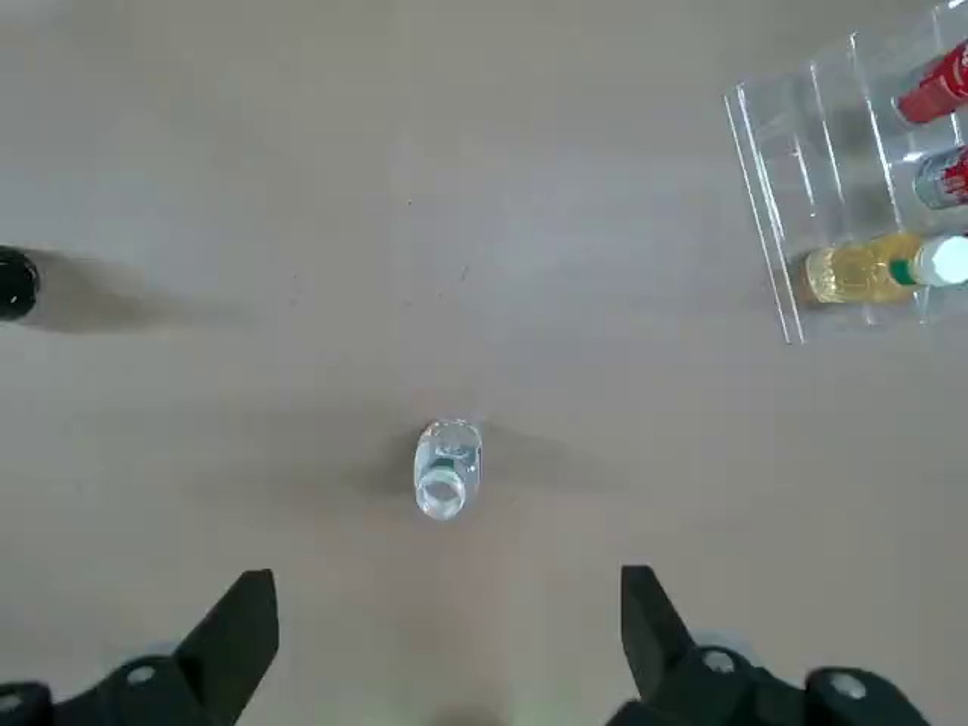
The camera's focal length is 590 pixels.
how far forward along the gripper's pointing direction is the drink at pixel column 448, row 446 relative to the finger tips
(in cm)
41
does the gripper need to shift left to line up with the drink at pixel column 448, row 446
yes
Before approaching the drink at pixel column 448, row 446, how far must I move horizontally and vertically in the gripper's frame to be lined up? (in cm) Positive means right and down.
(-3, 7)
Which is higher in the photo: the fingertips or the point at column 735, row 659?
the fingertips
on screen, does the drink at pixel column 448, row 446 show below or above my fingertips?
above
